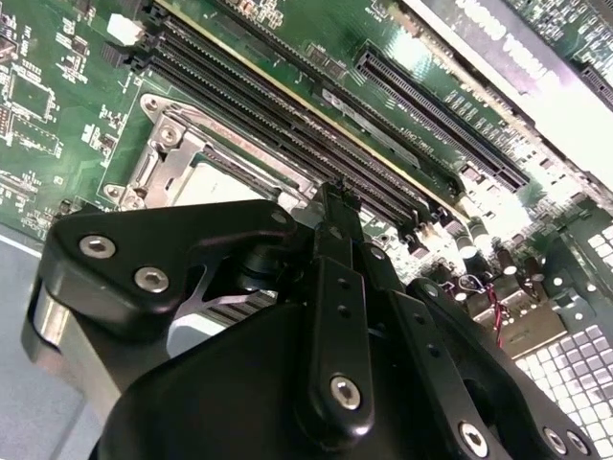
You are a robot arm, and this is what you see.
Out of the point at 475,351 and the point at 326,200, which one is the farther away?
point at 326,200
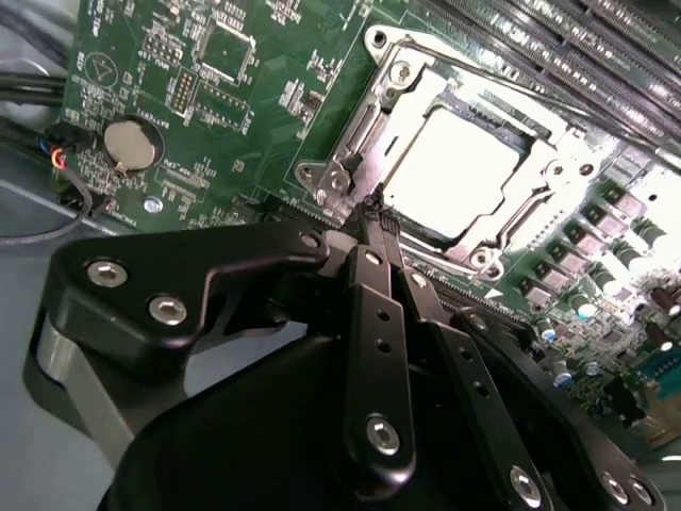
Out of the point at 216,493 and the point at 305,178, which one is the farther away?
point at 305,178
